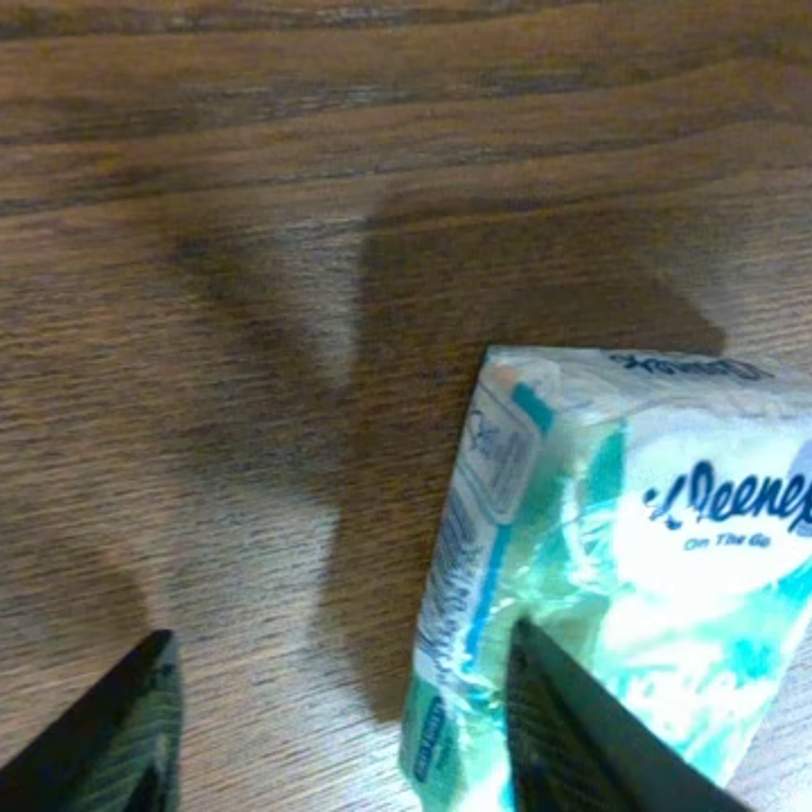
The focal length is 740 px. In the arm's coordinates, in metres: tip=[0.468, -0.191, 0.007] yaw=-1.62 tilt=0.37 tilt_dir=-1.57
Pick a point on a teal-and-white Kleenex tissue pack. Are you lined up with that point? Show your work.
Teal-and-white Kleenex tissue pack: at (666, 474)
Spot straight below the gripper: (307, 599)
Error right in the image: about 0.038 m
Error up in the image: about 0.027 m
Image right, in the arm's axes = (cos(yaw), sin(yaw)) = (cos(-1.62), sin(-1.62)) = (-0.049, -0.999)
Image up, in the arm's axes = (-sin(yaw), cos(yaw)) = (0.999, -0.049)
Move = error right * image right + error up * image up = 0.038 * (-0.049, -0.999) + 0.027 * (0.999, -0.049) = (0.025, -0.039) m
Goal = tip + move = (0.468, -0.191) + (0.025, -0.039) = (0.493, -0.230) m
Distance to move = sqrt(0.025^2 + (-0.039)^2) = 0.046 m
Lined up (within 0.02 m)? 0.046 >= 0.02, so no
